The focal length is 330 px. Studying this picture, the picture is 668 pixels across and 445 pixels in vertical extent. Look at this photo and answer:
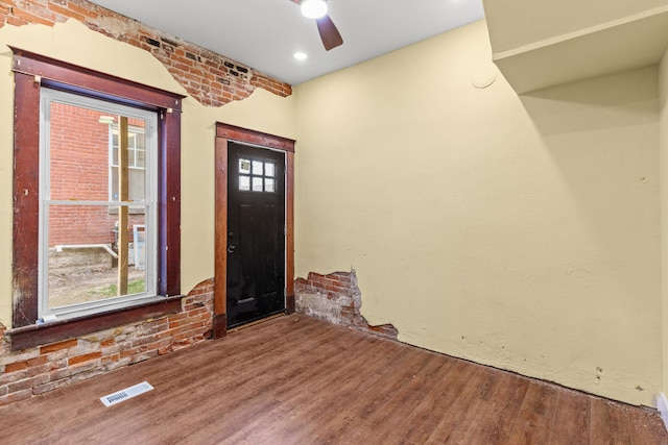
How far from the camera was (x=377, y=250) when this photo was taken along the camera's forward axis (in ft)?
11.7

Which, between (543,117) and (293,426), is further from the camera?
(543,117)

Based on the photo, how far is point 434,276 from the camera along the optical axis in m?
3.16

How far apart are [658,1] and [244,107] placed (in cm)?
336

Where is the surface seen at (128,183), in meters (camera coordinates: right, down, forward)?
(-1.90, -0.36, 3.05)

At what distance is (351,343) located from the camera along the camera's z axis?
3355mm

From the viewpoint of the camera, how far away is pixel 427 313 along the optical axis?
3.21m

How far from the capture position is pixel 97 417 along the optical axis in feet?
6.92

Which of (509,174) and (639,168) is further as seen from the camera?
(509,174)

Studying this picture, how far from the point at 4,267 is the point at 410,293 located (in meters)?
3.24

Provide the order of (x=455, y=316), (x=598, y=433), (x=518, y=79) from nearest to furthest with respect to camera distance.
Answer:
(x=598, y=433)
(x=518, y=79)
(x=455, y=316)

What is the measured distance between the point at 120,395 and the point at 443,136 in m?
3.35

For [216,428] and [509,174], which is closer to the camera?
[216,428]

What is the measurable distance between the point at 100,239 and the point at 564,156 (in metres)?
4.01

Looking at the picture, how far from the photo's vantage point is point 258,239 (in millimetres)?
3971

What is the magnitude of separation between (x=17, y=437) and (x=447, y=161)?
361cm

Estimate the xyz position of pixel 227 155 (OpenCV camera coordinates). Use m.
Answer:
(-1.16, -0.73, 3.58)

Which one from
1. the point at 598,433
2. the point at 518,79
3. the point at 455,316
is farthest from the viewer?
the point at 455,316

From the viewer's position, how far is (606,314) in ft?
7.72

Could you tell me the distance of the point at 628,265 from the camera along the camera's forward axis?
2.27 meters

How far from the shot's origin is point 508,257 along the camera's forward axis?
9.00ft

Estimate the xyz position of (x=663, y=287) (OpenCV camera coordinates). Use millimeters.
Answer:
(2135, 420, 2135)

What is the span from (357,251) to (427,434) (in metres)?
2.01
